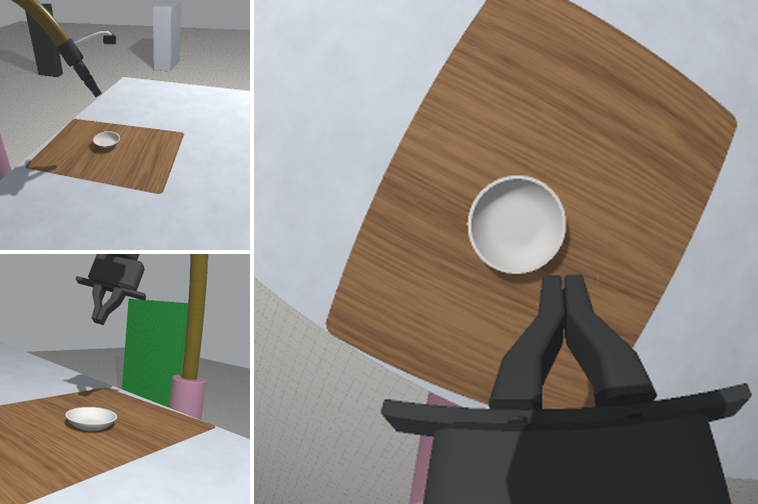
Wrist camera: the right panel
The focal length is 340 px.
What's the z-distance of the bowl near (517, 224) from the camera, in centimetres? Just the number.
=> 31.1
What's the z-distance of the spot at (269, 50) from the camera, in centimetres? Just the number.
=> 25.8
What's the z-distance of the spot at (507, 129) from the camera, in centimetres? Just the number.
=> 29.6
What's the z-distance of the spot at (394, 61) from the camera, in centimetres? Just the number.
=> 27.5
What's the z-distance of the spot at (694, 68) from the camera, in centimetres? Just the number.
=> 29.5
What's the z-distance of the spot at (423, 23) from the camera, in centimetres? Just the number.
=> 26.9
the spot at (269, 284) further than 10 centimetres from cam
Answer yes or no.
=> Yes.
